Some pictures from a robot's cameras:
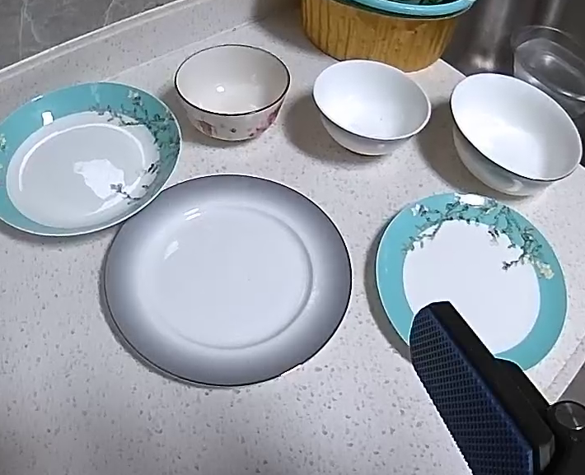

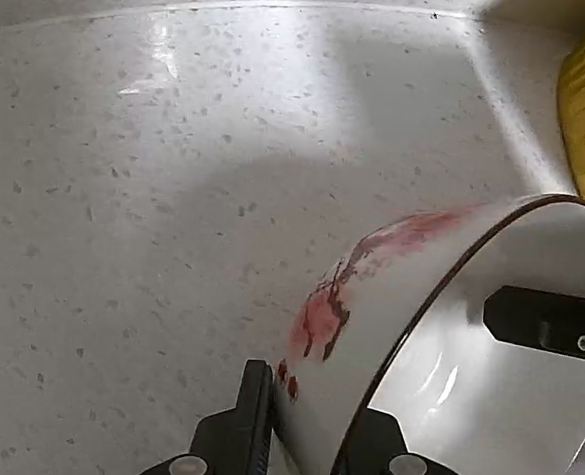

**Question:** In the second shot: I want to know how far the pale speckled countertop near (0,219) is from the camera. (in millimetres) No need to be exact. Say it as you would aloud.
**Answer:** one hundred forty-eight millimetres

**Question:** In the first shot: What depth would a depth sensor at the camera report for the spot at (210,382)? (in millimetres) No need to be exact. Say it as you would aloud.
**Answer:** three hundred eighty-two millimetres

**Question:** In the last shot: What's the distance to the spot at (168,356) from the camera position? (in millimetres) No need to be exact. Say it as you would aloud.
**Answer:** one hundred fifty-eight millimetres

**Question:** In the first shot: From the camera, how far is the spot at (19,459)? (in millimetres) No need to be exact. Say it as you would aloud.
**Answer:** three hundred thirty millimetres

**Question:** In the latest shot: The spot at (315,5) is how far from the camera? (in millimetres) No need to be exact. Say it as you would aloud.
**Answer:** two hundred fifteen millimetres

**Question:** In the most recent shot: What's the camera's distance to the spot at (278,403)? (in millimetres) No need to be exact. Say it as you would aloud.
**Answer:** one hundred six millimetres

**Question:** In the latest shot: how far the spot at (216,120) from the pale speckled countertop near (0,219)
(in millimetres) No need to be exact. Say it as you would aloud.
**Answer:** ninety-one millimetres

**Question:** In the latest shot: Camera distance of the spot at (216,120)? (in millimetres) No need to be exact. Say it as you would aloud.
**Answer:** one hundred eighty-five millimetres

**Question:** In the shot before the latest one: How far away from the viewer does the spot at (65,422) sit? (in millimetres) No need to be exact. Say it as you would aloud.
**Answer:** three hundred fifty-four millimetres

